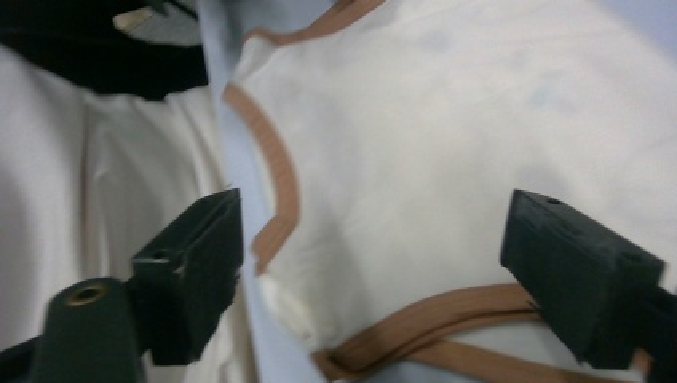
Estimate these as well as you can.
Measured from the camera, point (63, 163) is 168 mm away.
Measured from the camera, the closer of point (393, 179) and point (596, 294) is point (596, 294).
Point (673, 243) and point (91, 265) sit about 243 mm from each other.
Compared with point (514, 193), point (459, 74) is farther from the lens by 110 mm.
